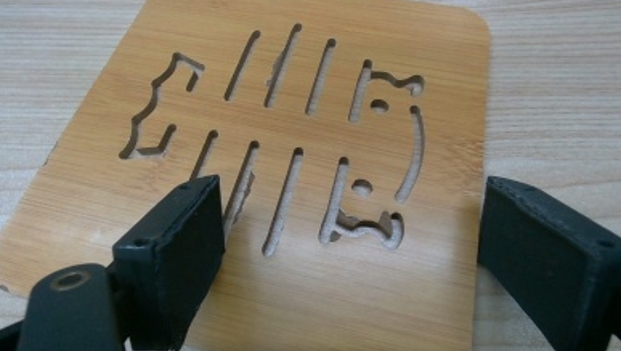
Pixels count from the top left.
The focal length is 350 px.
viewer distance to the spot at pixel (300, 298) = 9.7 cm
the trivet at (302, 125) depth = 12.1 cm
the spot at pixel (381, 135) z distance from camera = 11.8 cm
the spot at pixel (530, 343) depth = 9.0 cm
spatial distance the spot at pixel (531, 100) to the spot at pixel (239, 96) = 10.5 cm
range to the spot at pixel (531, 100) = 12.1 cm
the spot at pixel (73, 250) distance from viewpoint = 9.2 cm
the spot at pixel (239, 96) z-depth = 12.8 cm
